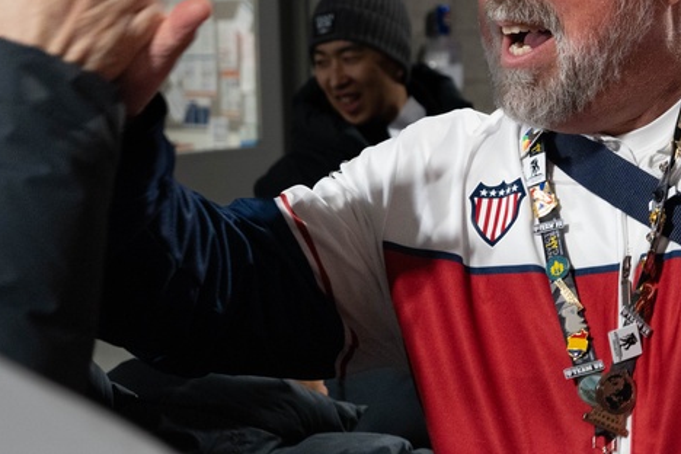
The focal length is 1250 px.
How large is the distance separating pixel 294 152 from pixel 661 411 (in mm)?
2506

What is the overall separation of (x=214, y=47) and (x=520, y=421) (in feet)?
14.3

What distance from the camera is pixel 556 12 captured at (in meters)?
1.63

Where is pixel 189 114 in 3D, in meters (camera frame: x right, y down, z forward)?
(-0.67, -0.50, 5.62)

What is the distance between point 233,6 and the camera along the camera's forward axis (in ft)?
18.7

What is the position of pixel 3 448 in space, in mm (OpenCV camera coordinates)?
(-111, 73, 431)

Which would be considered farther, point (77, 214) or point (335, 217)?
point (335, 217)

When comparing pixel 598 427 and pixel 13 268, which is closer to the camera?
pixel 13 268

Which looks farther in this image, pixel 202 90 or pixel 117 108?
pixel 202 90

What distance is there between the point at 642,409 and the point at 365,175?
51 centimetres

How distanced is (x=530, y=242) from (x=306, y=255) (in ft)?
0.97

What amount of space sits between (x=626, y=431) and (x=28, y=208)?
2.85 feet

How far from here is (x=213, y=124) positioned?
18.6 ft

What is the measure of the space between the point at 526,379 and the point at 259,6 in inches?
174

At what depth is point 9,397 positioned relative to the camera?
444 millimetres

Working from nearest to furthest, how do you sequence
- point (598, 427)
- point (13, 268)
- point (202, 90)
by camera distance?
point (13, 268) < point (598, 427) < point (202, 90)

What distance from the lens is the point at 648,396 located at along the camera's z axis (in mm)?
1451

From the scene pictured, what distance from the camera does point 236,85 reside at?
572cm

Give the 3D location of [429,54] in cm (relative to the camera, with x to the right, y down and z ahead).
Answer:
(43, -83, 595)

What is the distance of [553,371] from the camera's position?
1.51 meters

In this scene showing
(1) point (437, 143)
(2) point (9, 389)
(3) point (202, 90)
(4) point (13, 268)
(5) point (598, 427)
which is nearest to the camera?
(2) point (9, 389)

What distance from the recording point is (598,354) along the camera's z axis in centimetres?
149

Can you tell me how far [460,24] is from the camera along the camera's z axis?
242 inches
